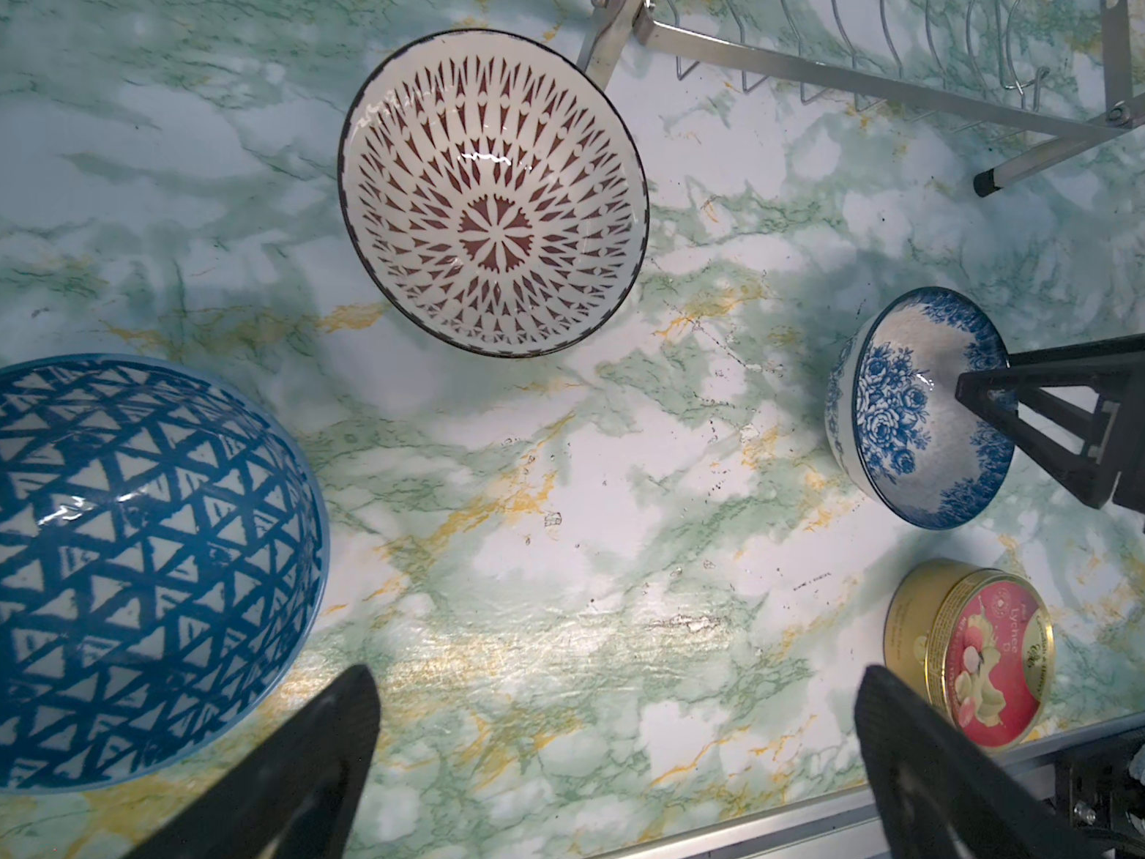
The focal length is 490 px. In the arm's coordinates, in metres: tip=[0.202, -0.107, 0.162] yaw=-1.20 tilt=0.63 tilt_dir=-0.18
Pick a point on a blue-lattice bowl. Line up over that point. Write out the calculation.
Blue-lattice bowl: at (108, 544)
Spot straight below the gripper: (493, 542)
Offset right in the image ≈ -0.140 m
Offset up in the image ≈ 0.009 m
Image right, in the arm's axes = (cos(yaw), sin(yaw)) = (cos(-1.20), sin(-1.20)) = (0.362, -0.932)
Image up, in the arm's axes = (-sin(yaw), cos(yaw)) = (0.932, 0.362)
Move = offset right × image right + offset up × image up = -0.140 × (0.362, -0.932) + 0.009 × (0.932, 0.362) = (-0.042, 0.134) m
New position = tip + move = (0.202, -0.107) + (-0.042, 0.134) = (0.160, 0.027) m
Distance to move = √((-0.042)² + 0.134²) = 0.140 m
Lined up to begin with (within 0.02 m)? 0.140 ≥ 0.02, so no
